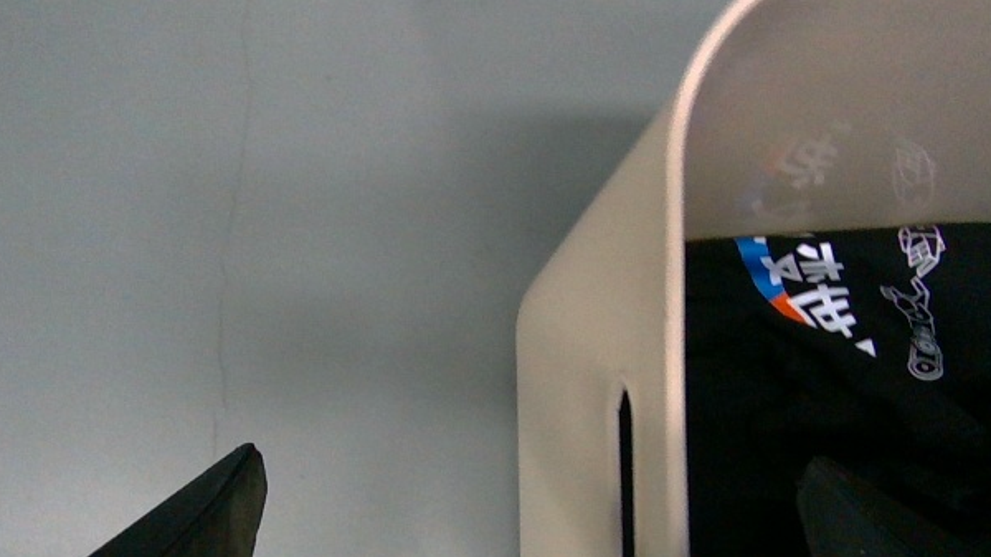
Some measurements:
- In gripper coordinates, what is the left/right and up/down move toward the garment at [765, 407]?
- 0.127 m to the right and 0.106 m down.
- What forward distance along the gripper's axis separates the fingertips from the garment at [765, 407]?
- 0.169 m.
